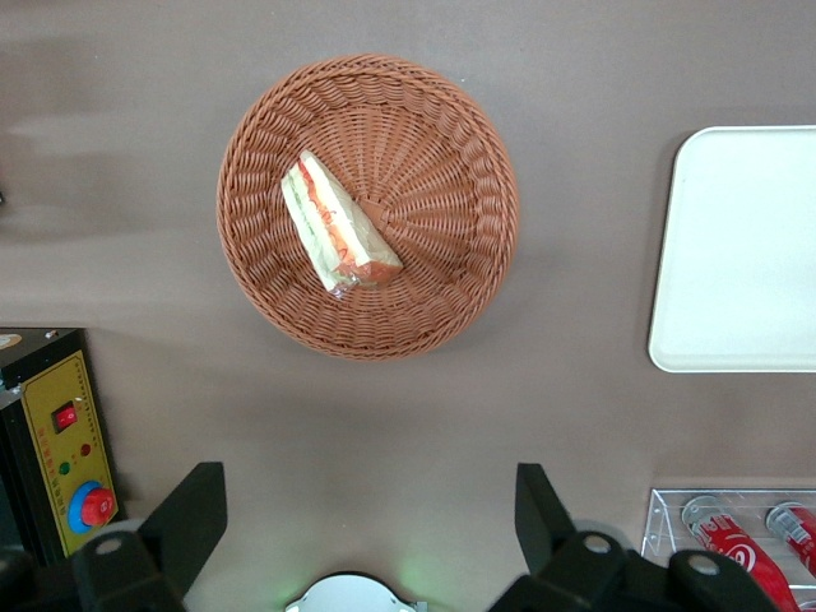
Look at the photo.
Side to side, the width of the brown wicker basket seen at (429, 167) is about 285 mm.
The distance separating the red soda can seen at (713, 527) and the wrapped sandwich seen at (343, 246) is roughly 561 mm.
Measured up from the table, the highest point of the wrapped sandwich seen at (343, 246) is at 133 mm.
